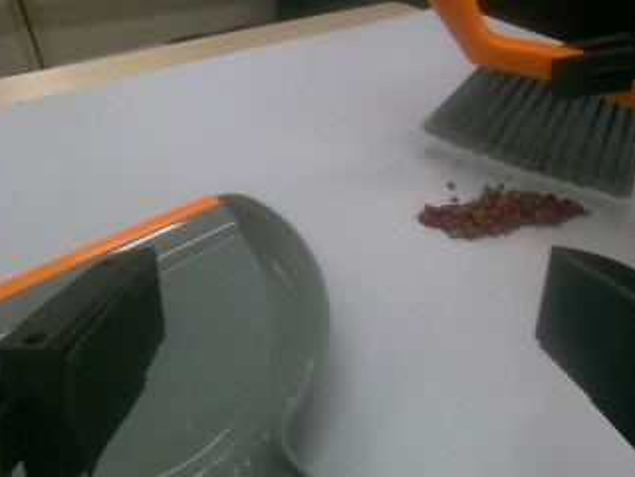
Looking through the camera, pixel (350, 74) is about 16.8 inches away.
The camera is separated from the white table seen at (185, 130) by 12.7 inches.
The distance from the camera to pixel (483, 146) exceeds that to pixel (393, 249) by 2.7 inches.
